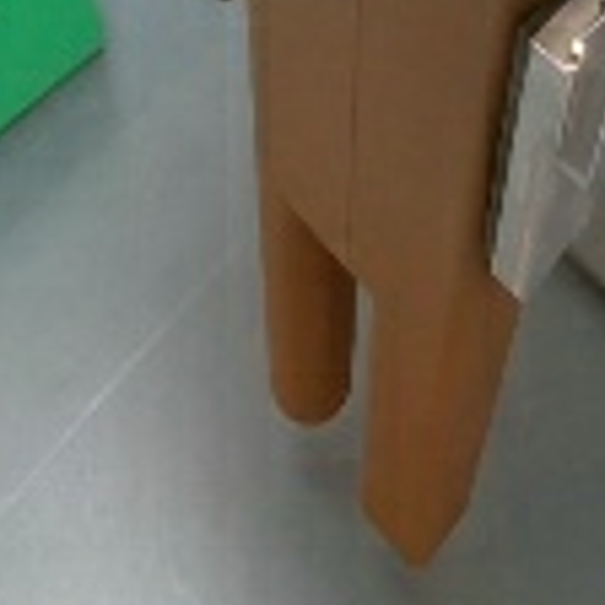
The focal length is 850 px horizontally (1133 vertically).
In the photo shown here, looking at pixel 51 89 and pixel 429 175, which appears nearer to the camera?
pixel 429 175

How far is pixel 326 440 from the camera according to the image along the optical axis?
27.5 centimetres

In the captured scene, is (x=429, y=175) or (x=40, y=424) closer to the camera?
(x=429, y=175)

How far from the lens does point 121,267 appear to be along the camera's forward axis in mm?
303

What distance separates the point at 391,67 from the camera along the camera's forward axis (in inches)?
5.19

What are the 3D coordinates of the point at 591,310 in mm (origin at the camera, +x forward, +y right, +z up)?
(295, 103, -2)

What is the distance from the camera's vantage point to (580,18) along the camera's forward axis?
0.348 ft

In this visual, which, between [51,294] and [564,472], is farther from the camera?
[51,294]

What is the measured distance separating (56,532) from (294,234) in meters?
0.124

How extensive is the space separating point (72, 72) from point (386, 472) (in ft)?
0.670

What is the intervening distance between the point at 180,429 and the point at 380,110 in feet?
0.515

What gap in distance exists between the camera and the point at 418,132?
134mm

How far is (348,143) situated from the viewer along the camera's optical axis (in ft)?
0.494

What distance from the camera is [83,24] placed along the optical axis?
0.331 metres

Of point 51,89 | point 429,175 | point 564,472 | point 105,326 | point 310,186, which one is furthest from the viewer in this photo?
point 51,89

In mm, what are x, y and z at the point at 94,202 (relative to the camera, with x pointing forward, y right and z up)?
(314, -77, 28)

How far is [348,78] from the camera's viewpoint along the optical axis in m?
0.142

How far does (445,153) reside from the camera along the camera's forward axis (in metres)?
0.131

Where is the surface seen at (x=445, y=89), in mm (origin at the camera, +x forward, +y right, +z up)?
(124, 21, 24)

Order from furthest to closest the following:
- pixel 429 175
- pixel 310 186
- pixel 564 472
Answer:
pixel 564 472
pixel 310 186
pixel 429 175

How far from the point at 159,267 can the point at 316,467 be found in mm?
80

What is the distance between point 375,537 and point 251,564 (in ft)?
0.126

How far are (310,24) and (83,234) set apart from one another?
18.5cm
